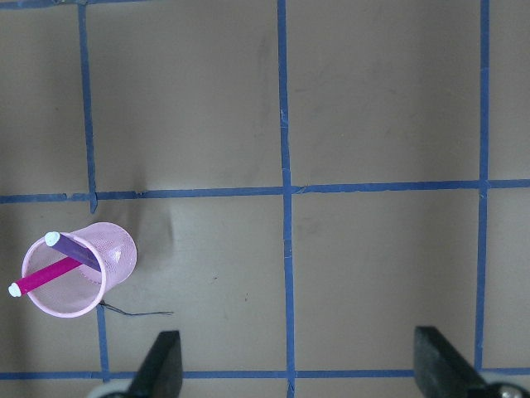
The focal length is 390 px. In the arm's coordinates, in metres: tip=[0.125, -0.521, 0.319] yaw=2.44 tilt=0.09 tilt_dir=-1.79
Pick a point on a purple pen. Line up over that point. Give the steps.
Purple pen: at (60, 242)
Going straight down, the gripper lands at: (288, 237)
Offset right in the picture: about -0.227 m
Offset up in the picture: about 0.012 m
Picture right, in the arm's axes = (cos(yaw), sin(yaw)) = (cos(2.44), sin(2.44)) = (-0.764, 0.645)
Picture up, in the arm's axes = (-sin(yaw), cos(yaw)) = (-0.645, -0.764)
Move = offset right * picture right + offset up * picture up = -0.227 * (-0.764, 0.645) + 0.012 * (-0.645, -0.764) = (0.166, -0.156) m
Goal = tip + move = (0.125, -0.521) + (0.166, -0.156) = (0.291, -0.677) m
Distance to move = sqrt(0.166^2 + (-0.156)^2) = 0.228 m
Lined up to begin with (within 0.02 m)? 0.228 >= 0.02, so no
